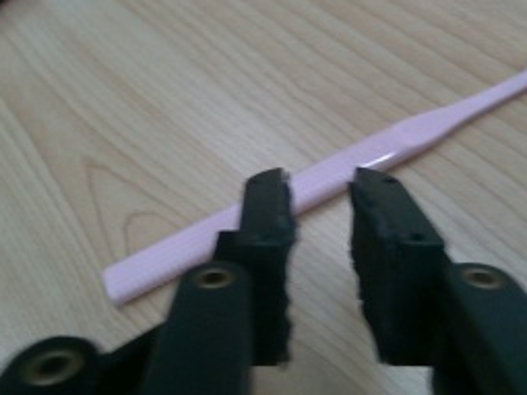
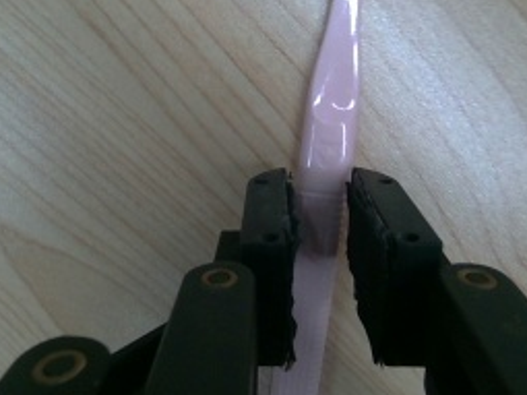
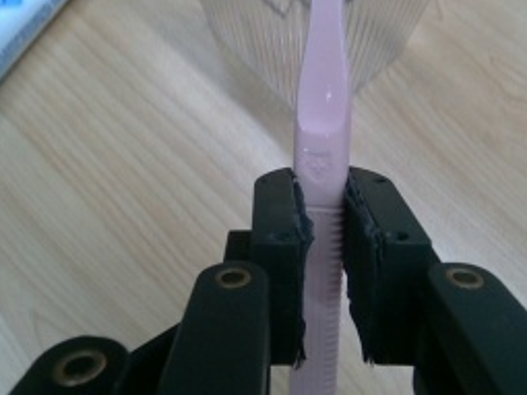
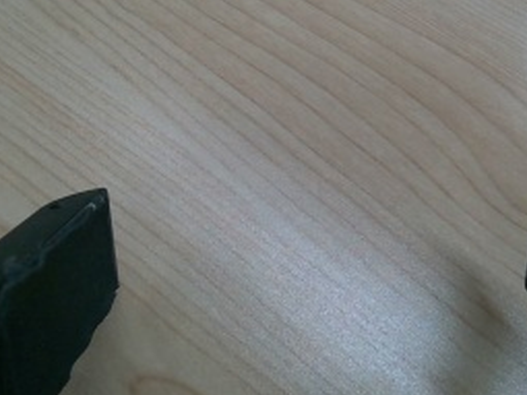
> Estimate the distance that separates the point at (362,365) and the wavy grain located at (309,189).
1.8 in
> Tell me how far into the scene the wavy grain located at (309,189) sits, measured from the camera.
4.8 in
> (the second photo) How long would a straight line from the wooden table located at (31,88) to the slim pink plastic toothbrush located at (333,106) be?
3.0 in
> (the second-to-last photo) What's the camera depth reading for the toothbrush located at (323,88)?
3.6 in
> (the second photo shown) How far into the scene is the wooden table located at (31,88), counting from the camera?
4.4 in
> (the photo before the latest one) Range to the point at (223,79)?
10.5 in
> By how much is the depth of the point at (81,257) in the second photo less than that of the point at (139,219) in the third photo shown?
4.9 in
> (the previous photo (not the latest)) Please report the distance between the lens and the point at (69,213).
9.9 in
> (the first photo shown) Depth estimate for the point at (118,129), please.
6.8 in
